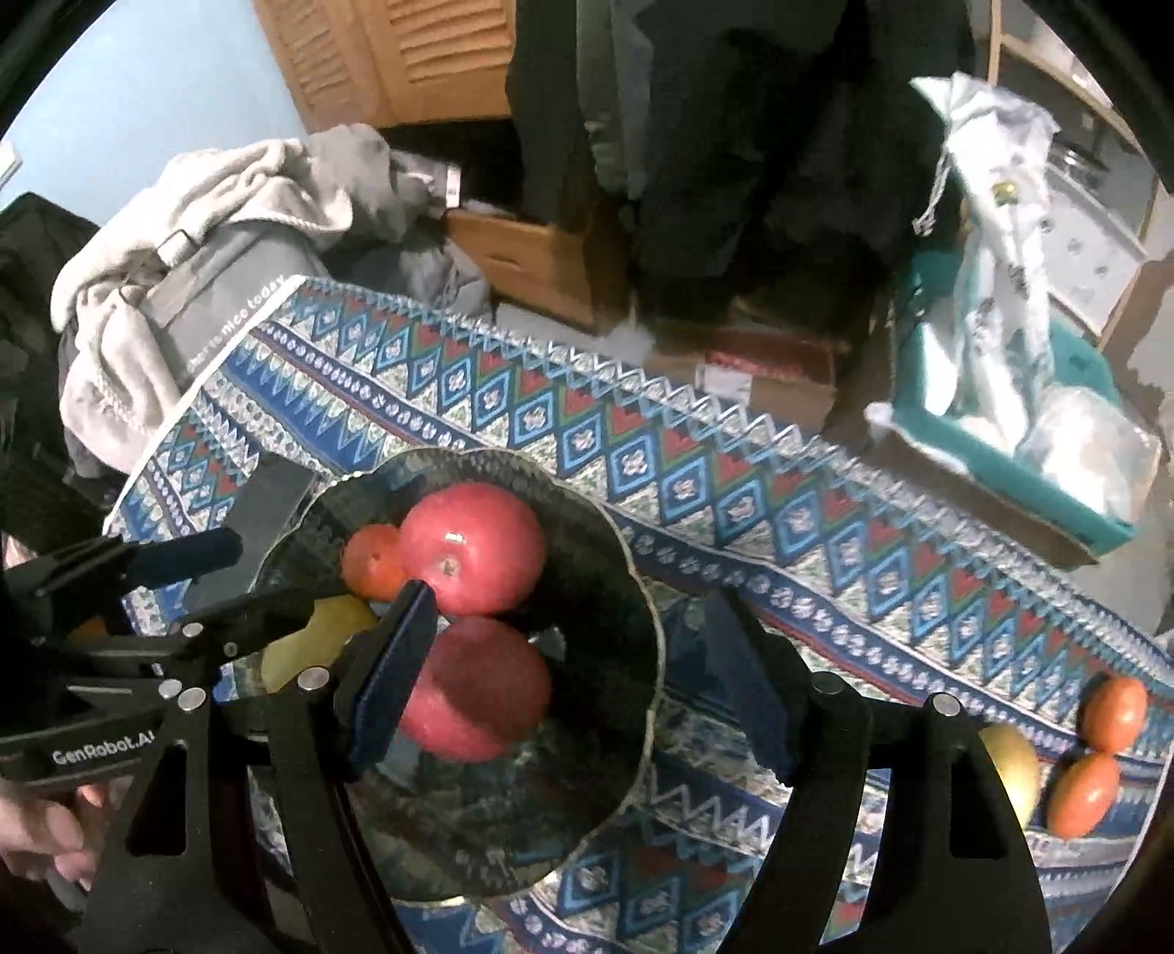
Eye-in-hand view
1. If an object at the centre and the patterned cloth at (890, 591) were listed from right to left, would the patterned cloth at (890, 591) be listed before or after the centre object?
before
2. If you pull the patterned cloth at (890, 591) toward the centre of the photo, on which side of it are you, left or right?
left
